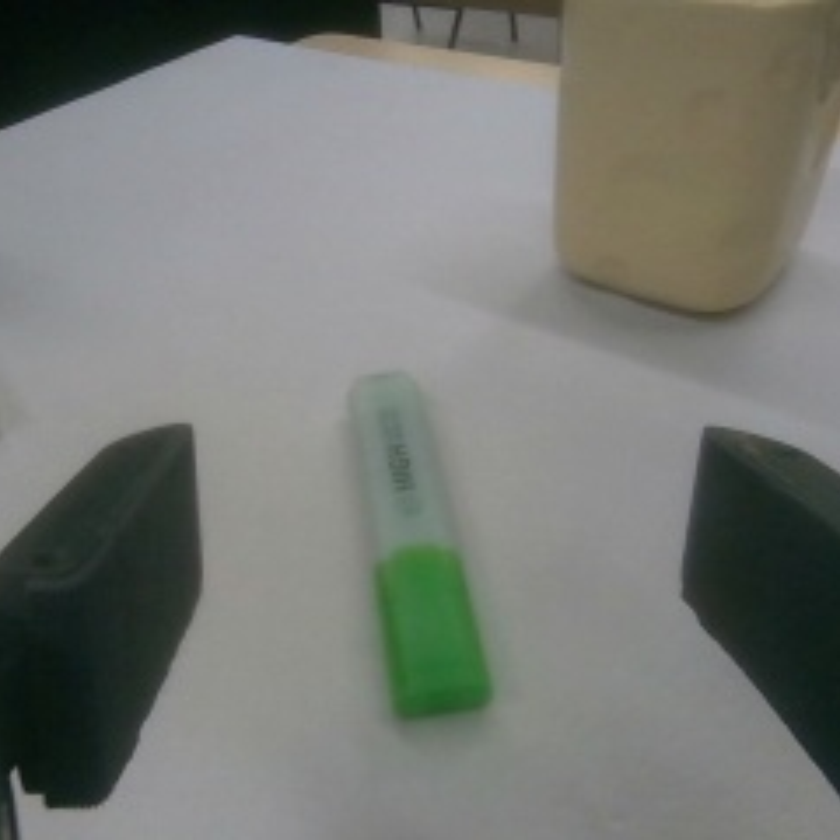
Ignore everything else; how wide is the green marker at pixel x=432, y=645 in cm? Leave out the unit.
2.1
How far back from the lens is the green marker at pixel x=432, y=645 in cm? Leave out the unit.
18.3
